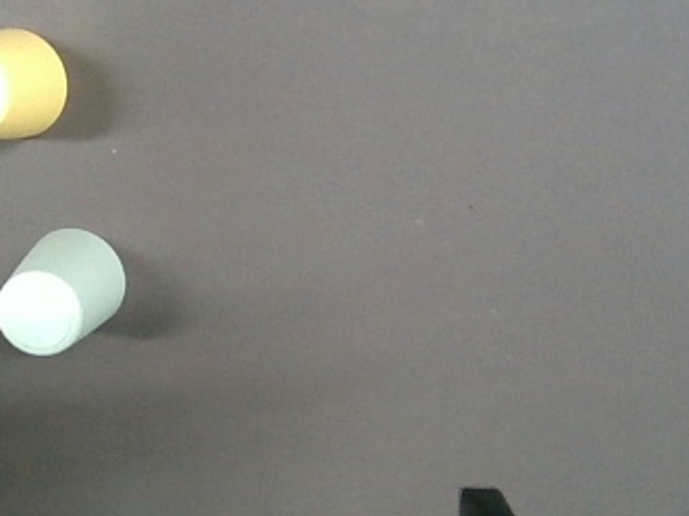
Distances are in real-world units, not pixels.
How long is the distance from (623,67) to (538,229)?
0.404 ft

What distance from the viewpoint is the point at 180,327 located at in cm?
59.3

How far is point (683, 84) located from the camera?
0.566 meters

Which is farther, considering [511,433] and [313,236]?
[511,433]

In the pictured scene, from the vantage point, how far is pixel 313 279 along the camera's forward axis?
58.8 centimetres

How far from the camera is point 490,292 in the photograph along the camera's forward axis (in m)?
0.597

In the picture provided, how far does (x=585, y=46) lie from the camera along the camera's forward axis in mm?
556

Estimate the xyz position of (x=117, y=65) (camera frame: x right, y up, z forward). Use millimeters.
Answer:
(-157, 133, 542)

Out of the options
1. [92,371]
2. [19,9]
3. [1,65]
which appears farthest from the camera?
[92,371]

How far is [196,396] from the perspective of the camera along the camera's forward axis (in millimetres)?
608

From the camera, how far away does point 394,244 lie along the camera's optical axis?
585 mm

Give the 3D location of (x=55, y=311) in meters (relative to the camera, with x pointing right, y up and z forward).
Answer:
(-0.181, -0.034, 0.491)

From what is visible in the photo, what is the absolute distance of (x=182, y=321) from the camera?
592 mm

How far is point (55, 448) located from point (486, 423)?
0.332m

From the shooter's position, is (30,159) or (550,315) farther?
(550,315)

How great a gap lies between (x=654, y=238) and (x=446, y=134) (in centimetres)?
16.7

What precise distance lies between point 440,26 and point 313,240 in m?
0.171

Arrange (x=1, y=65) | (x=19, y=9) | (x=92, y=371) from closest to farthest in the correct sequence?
(x=1, y=65) < (x=19, y=9) < (x=92, y=371)

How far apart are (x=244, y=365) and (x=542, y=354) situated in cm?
22.0

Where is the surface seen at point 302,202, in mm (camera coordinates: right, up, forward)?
(-30, 39, 573)

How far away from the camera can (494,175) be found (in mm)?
575

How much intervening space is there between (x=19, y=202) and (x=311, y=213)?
21.1cm

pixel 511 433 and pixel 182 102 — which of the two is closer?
pixel 182 102
